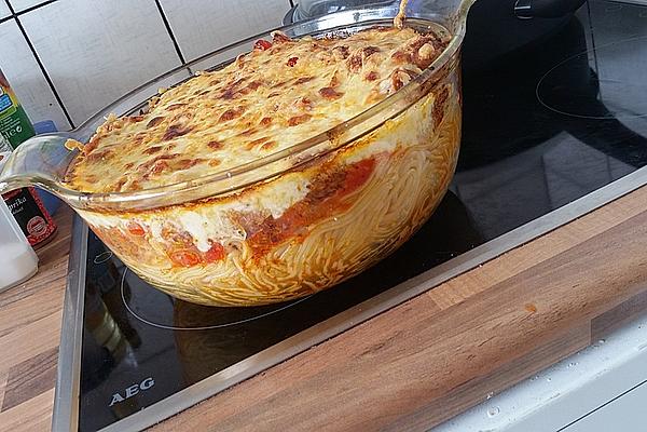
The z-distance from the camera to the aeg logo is 72cm.
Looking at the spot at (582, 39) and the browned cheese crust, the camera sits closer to the browned cheese crust.
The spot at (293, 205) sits 68cm from the camera.
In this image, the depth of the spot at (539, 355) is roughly 66cm.
